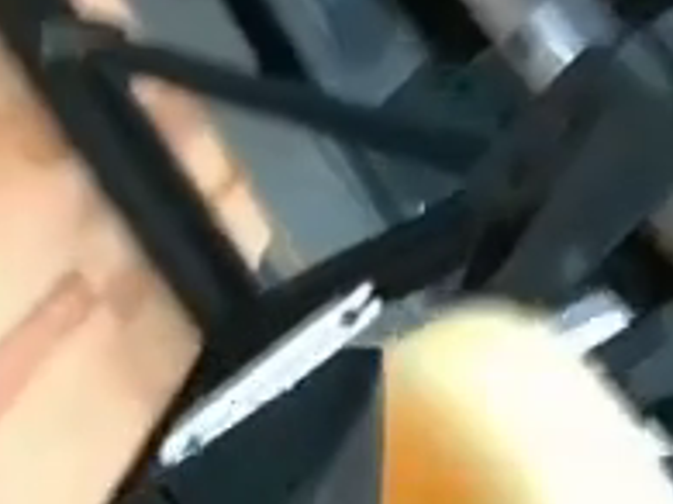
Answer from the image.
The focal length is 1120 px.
**Which is nearer to us in this shot, the surface at <257, 488> or the surface at <326, 12>?**
The surface at <257, 488>

**Could you estimate how far the surface at <343, 56> is from the camera?**
40.6 inches

**the surface at <478, 491> further from lens than the surface at <122, 74>
Answer yes or no.**
No

